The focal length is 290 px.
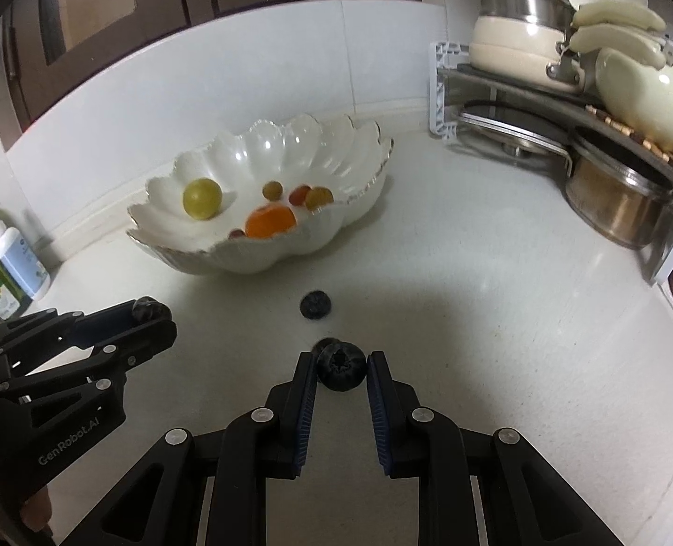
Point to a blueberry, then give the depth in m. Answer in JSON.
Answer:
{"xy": [340, 366], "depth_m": 0.119}

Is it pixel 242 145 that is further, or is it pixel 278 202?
pixel 242 145

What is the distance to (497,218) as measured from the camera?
26.8 cm

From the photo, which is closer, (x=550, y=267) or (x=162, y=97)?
(x=550, y=267)

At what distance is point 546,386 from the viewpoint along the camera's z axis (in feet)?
0.474

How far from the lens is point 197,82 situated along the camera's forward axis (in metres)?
0.304

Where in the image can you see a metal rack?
(572, 101)

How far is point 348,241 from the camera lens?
268mm

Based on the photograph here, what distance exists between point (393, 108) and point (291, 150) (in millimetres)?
197

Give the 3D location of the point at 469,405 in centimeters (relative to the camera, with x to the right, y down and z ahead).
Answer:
(8.1, 8.0, 14.9)

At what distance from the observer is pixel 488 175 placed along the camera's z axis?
0.334 meters

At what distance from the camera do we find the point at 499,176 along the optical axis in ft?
1.086

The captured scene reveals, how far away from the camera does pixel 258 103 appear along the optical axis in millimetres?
361

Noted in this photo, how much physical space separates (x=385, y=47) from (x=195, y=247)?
0.403 m

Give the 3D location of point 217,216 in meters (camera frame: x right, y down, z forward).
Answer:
(-0.140, -0.068, 0.317)

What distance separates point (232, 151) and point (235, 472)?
40.0cm

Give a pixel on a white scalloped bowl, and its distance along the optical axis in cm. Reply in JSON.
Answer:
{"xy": [365, 204], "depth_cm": 23.0}

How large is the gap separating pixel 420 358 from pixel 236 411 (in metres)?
0.126

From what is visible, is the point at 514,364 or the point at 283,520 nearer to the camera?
the point at 283,520

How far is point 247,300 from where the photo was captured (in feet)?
0.762
